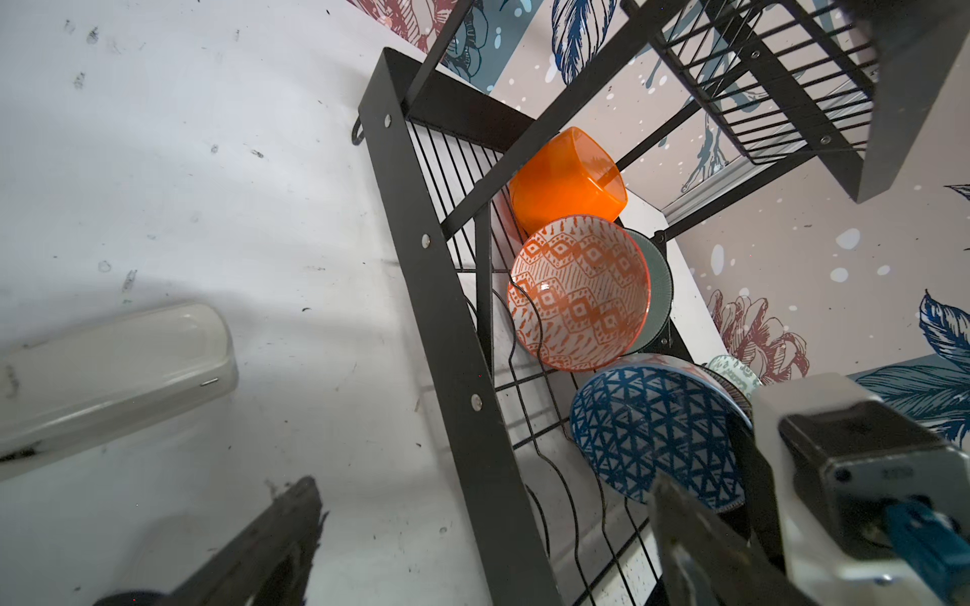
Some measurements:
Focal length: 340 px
* **the orange bowl at (567, 178) ahead of fingertips along the gripper's pointing direction:** 0.266 m
* **the orange bowl at (567, 178) side relative to gripper (left/right):** right
